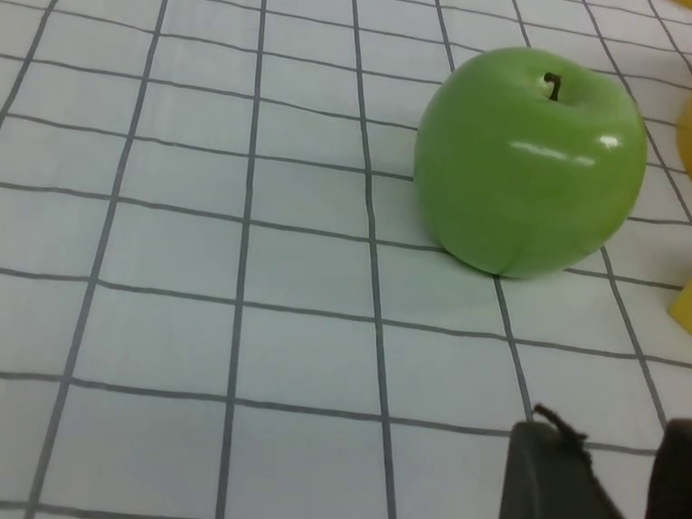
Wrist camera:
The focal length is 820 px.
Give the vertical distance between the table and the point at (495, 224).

approximately 30 millimeters

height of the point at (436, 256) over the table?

approximately 0 millimeters

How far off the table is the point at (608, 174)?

approximately 56 millimeters

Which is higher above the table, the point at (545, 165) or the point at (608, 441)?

the point at (545, 165)

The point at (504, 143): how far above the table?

approximately 57 millimeters

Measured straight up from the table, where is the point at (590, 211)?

approximately 44 millimeters

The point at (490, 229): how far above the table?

approximately 27 millimeters

